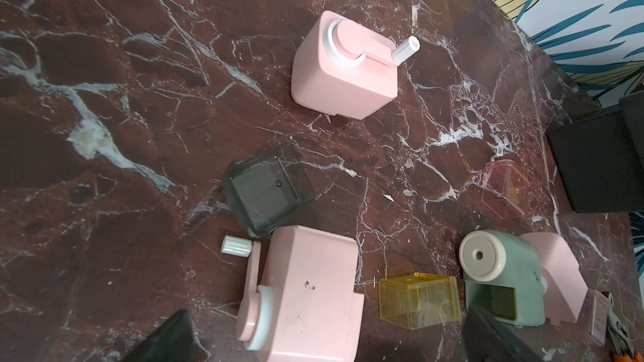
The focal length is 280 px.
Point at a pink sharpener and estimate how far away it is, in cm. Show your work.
Pixel: (347, 60)
Edges: (338, 114), (364, 27)
Size in the image = sqrt((364 - 338)^2 + (114 - 27)^2) = 91 px
Real size: about 7.2 cm
Distance = focal length * real size / size in the image = 280 * 7.2 / 91 = 22.2 cm
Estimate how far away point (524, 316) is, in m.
0.269
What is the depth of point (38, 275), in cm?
15.8
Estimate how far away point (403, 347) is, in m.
0.265
